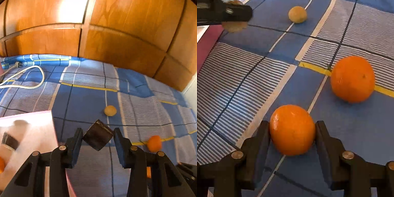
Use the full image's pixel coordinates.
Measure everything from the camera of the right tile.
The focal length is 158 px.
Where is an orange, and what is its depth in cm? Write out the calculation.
Position in the image: (292, 130)
Edges: (269, 133), (315, 126)
Size in the image = sqrt((315 - 269)^2 + (133 - 126)^2) = 47 px
Real size: about 3.3 cm
Distance from the camera = focal length * real size / size in the image = 158 * 3.3 / 47 = 11.1 cm
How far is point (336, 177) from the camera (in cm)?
6.4
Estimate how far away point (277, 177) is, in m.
0.11
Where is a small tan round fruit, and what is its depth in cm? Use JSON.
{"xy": [297, 15], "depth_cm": 20.6}
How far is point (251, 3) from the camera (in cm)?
28.1
